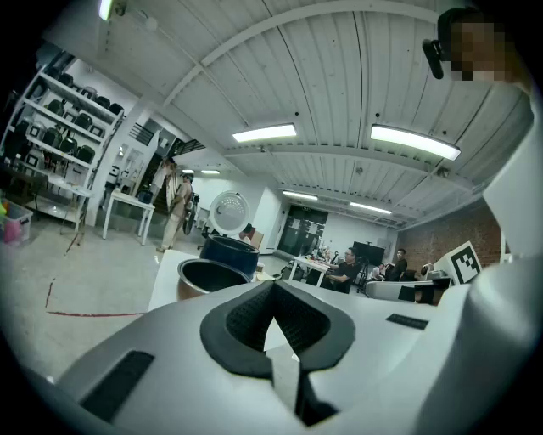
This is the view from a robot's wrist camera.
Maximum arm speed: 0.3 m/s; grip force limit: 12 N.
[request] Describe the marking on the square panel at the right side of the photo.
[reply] A black-and-white blocky marker pattern
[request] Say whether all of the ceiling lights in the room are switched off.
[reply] No, several ceiling lights are lit.
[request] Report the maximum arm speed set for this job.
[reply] The maximum arm speed is 0.3 m/s.
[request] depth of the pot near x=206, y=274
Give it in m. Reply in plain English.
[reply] The estimated depth of the pot near x=206, y=274 from the camera is 0.41m.
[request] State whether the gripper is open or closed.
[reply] Partly open
